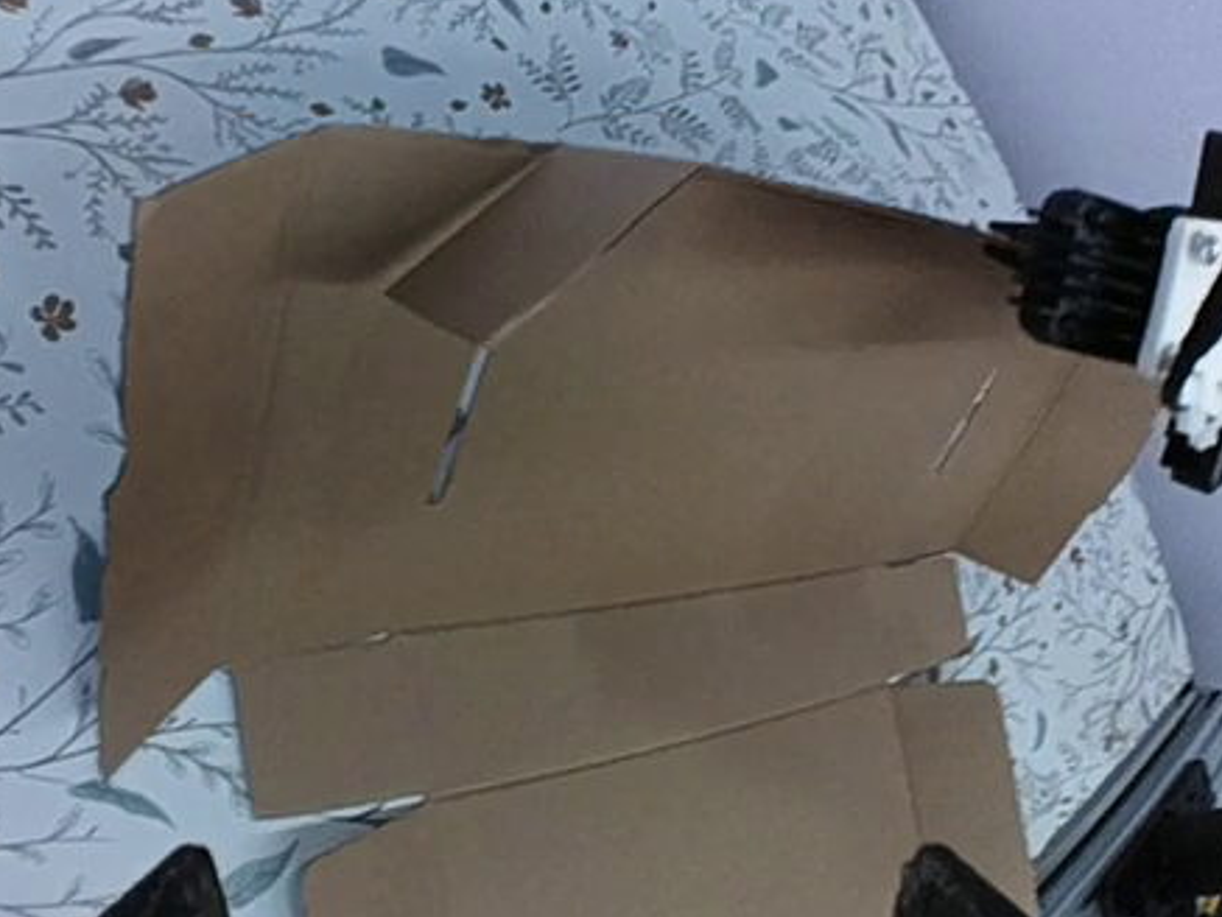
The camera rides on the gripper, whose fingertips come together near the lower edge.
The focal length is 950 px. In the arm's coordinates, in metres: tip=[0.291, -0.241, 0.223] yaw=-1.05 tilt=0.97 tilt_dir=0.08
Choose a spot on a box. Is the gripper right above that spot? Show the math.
Box: pixel (557, 473)
Spot straight below the gripper: (190, 822)
Offset right in the picture ≈ 0.094 m
Offset up in the picture ≈ 0.116 m
Picture right, in the arm's axes = (cos(yaw), sin(yaw)) = (cos(-1.05), sin(-1.05)) = (0.498, -0.867)
Picture up, in the arm's axes = (-sin(yaw), cos(yaw)) = (0.867, 0.498)
Move = offset right × picture right + offset up × picture up = 0.094 × (0.498, -0.867) + 0.116 × (0.867, 0.498) = (0.147, -0.024) m
Target = tip + move = (0.291, -0.241) + (0.147, -0.024) = (0.438, -0.265) m
Length of the move = √(0.147² + (-0.024)²) = 0.149 m
Lined up (within 0.02 m)? 0.149 ≥ 0.02, so no
